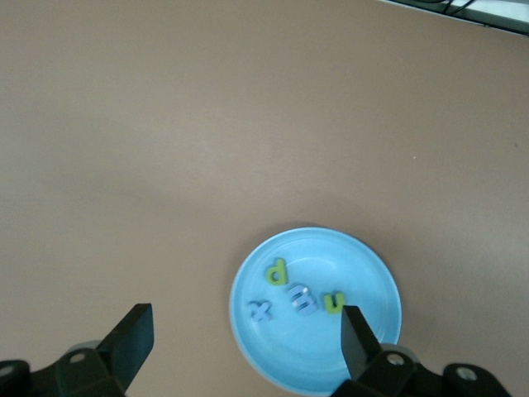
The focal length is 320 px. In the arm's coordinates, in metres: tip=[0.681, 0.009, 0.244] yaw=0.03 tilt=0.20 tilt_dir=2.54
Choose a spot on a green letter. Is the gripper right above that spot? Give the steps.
Green letter: at (276, 273)
Going straight down, the gripper lands at: (291, 257)
Error right in the image: about -0.020 m
Error up in the image: about -0.020 m
Image right, in the arm's axes = (cos(yaw), sin(yaw)) = (cos(0.03), sin(0.03)) = (1.000, 0.030)
Image up, in the arm's axes = (-sin(yaw), cos(yaw)) = (-0.030, 1.000)
Move = error right * image right + error up * image up = -0.020 * (1.000, 0.030) + (-0.020) * (-0.030, 1.000) = (-0.019, -0.021) m
New position = tip + move = (0.681, 0.009) + (-0.019, -0.021) = (0.662, -0.012) m
Distance to move = sqrt((-0.019)^2 + (-0.021)^2) = 0.028 m
Lined up (within 0.02 m)? 0.028 >= 0.02, so no
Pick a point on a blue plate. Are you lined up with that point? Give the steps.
Blue plate: at (293, 287)
Going straight down, the gripper lands at: (291, 257)
Error right in the image: about 0.001 m
Error up in the image: about -0.038 m
Image right, in the arm's axes = (cos(yaw), sin(yaw)) = (cos(0.03), sin(0.03)) = (1.000, 0.030)
Image up, in the arm's axes = (-sin(yaw), cos(yaw)) = (-0.030, 1.000)
Move = error right * image right + error up * image up = 0.001 * (1.000, 0.030) + (-0.038) * (-0.030, 1.000) = (0.002, -0.038) m
New position = tip + move = (0.681, 0.009) + (0.002, -0.038) = (0.683, -0.029) m
Distance to move = sqrt(0.002^2 + (-0.038)^2) = 0.038 m
Lined up (within 0.02 m)? 0.038 >= 0.02, so no
